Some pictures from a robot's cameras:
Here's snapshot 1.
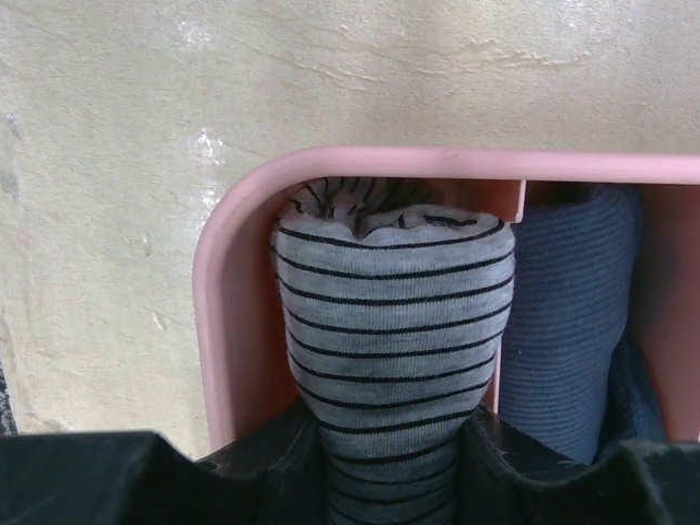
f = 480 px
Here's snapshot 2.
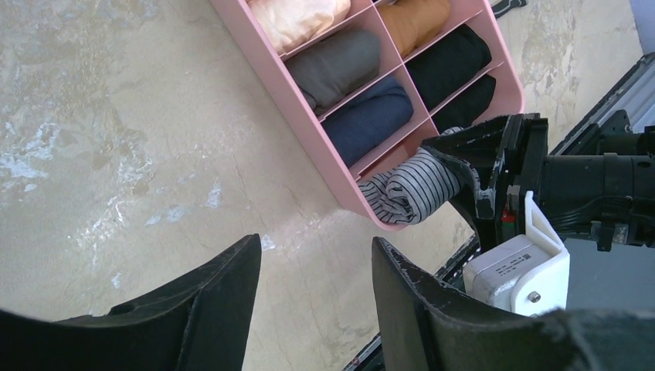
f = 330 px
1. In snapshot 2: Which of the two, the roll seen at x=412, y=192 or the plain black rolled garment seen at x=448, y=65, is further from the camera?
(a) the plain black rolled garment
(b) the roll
a
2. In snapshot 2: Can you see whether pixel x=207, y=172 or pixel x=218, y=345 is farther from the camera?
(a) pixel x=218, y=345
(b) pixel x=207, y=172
b
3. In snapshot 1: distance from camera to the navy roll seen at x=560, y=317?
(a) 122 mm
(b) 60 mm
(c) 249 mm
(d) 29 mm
a
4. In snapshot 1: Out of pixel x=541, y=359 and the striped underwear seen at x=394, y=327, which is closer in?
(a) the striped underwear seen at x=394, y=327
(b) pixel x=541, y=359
a
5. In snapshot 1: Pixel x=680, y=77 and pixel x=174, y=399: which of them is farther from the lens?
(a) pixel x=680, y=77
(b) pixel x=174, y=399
b
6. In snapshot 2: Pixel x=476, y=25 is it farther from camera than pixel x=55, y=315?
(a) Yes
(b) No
a
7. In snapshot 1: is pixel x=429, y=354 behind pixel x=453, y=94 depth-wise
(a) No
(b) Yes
a
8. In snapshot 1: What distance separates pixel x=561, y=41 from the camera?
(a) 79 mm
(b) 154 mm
b
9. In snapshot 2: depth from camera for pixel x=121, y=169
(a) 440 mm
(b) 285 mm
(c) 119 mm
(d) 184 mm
b
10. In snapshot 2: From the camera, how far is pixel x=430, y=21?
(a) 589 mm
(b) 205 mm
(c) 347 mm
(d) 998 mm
c
